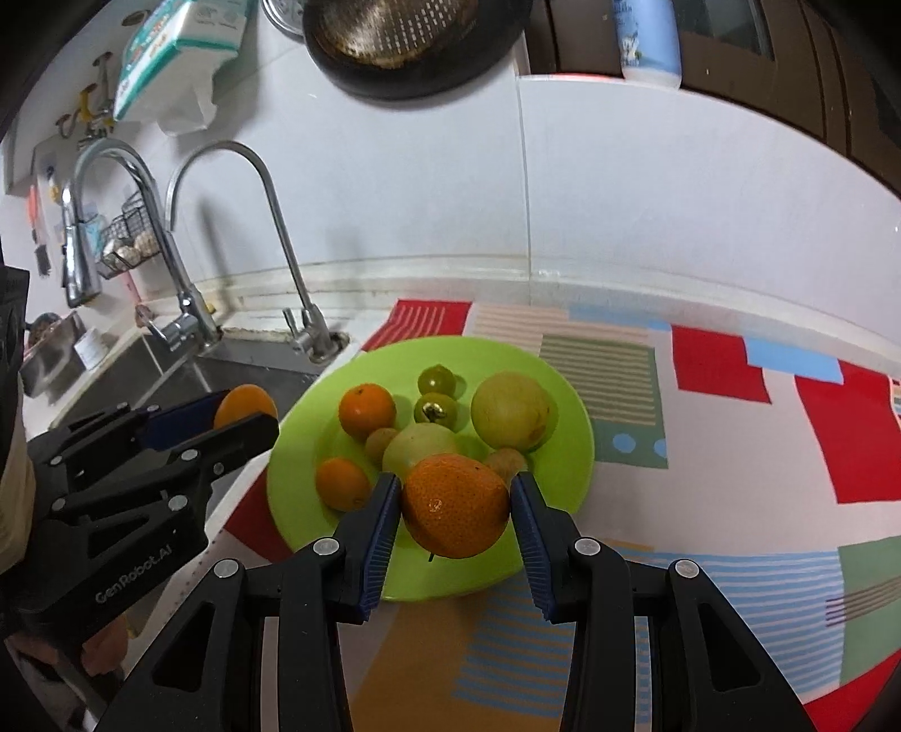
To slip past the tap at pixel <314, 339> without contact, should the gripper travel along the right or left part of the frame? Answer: right
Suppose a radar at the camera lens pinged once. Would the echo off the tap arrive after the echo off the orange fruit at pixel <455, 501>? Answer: yes
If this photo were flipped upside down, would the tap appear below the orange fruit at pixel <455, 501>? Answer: yes
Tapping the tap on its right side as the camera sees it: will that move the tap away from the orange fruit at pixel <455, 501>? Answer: yes
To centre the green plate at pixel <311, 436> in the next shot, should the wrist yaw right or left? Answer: left
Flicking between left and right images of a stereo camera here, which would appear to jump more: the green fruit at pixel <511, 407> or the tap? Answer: the green fruit
